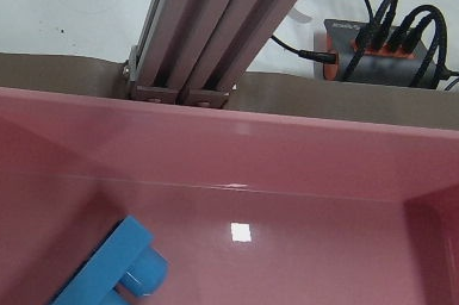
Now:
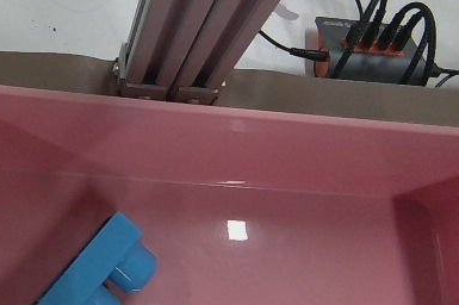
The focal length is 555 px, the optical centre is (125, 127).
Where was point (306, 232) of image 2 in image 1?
[318, 237]
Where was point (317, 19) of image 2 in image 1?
[326, 21]
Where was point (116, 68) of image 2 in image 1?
[126, 70]
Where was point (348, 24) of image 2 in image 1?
[358, 26]
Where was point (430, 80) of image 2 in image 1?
[440, 83]
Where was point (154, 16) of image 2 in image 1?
[167, 19]
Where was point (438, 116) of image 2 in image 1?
[449, 119]
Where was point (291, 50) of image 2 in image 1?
[300, 52]
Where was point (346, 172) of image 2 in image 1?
[358, 176]
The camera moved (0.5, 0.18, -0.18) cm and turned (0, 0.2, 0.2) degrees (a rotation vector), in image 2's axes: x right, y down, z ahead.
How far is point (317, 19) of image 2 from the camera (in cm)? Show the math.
Match in image 1: (326, 21)
Lens distortion: small
Without the rotation = (326, 21) rotated by (0, -0.2, -0.2) degrees = (323, 20)
Shift in x = 323 - 317 = 6 px, too small to triangulate
Depth ~ 53.1 cm
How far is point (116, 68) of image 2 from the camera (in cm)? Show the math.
Match in image 1: (126, 70)
Lens distortion: small
Without the rotation = (126, 70) rotated by (0, -0.2, -0.2) degrees = (124, 70)
Shift in x = 124 - 116 = 8 px, too small to triangulate
Depth ~ 36.2 cm
